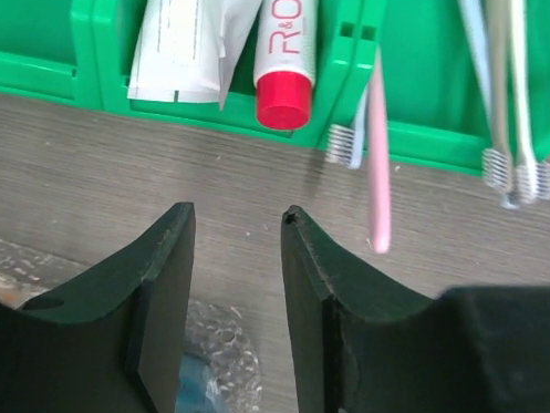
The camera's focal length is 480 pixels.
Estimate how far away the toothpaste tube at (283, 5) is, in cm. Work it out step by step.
Physical span ≈ 2.8 cm
Edge pixels: (262, 3), (318, 9)
Apparent span = sqrt((318 - 262)^2 + (9 - 3)^2) = 56 px
Depth = focal length * physical span / apparent span = 480 * 2.8 / 56 = 24.0 cm
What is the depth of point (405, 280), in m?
0.31
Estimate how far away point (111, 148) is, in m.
0.30
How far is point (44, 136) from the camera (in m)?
0.30
